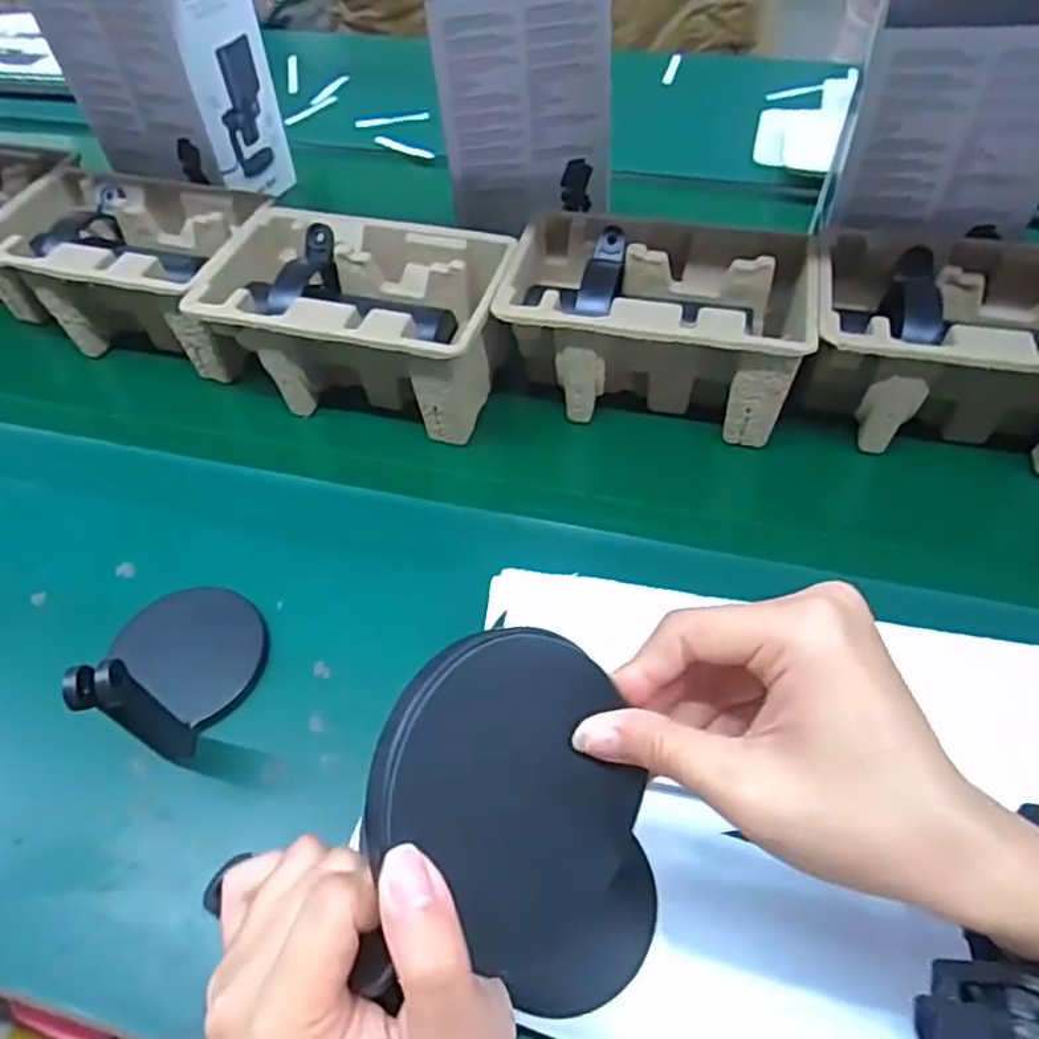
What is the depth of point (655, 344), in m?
0.527
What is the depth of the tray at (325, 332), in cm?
60.1
